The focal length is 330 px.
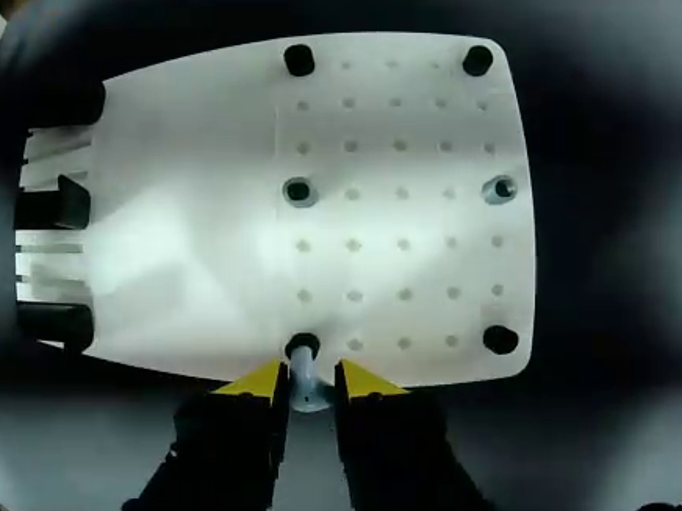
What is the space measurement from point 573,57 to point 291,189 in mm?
181

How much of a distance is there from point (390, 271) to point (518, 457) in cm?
12.6

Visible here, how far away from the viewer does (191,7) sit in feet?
0.465

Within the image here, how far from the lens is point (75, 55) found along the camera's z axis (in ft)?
0.480

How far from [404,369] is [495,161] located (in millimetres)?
96

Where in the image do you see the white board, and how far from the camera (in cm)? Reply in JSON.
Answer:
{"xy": [387, 149], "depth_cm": 13.0}

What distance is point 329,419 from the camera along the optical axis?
0.448 ft

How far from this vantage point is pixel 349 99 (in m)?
0.130

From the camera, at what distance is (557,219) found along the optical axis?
5.21 inches

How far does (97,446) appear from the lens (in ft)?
0.469

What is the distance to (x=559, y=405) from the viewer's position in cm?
13.2

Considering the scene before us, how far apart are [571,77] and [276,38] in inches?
6.42

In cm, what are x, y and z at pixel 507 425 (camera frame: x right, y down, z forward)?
(8.3, 8.4, 13.3)

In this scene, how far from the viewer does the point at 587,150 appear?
0.431 ft

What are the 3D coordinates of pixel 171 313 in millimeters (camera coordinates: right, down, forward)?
(-76, 27, 134)

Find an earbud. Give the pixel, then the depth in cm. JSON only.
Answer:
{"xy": [304, 363], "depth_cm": 10.3}
